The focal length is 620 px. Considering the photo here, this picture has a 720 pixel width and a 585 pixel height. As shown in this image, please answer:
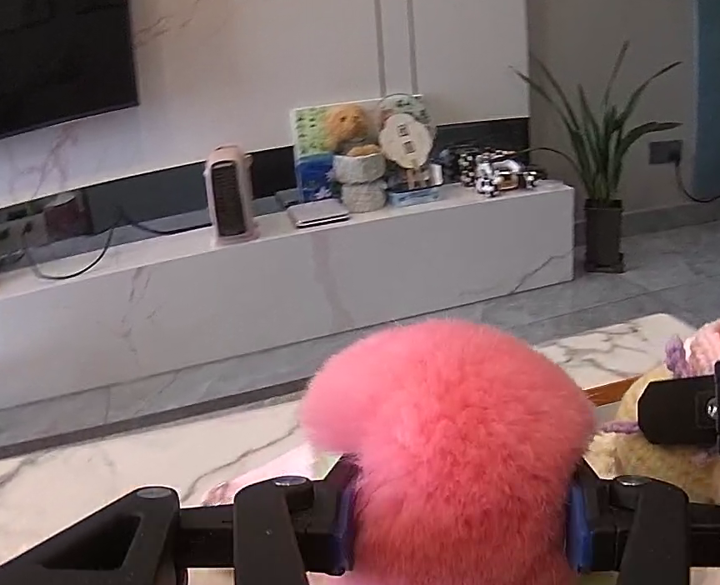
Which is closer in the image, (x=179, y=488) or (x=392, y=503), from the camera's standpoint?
(x=392, y=503)

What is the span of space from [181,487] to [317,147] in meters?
1.360

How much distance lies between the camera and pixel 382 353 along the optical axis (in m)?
0.137

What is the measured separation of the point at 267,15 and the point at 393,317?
0.933m

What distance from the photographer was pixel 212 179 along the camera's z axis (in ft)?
4.928

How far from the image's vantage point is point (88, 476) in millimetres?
558

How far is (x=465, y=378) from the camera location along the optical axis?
0.126 m

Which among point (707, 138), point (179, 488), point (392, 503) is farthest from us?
point (707, 138)

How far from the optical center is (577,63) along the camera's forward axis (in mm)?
1916

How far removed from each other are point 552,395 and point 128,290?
153.5 centimetres

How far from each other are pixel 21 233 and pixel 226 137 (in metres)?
0.673

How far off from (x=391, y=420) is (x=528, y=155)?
1.986 metres

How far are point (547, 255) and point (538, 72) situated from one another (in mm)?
617

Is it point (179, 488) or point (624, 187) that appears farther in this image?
point (624, 187)

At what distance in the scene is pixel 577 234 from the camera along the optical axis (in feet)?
6.541

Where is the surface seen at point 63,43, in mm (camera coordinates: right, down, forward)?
(-801, -641, 1409)

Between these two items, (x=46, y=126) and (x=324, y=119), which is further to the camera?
(x=324, y=119)

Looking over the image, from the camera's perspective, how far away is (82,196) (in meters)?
1.666

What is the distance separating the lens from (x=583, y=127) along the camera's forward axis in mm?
1878

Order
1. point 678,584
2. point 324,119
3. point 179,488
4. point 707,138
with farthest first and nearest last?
point 707,138
point 324,119
point 179,488
point 678,584

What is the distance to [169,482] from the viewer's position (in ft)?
1.775

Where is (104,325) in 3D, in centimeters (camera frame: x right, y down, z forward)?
(-67.3, 8.1, 153.1)

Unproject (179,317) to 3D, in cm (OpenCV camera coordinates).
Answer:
(-47.3, 6.1, 157.7)
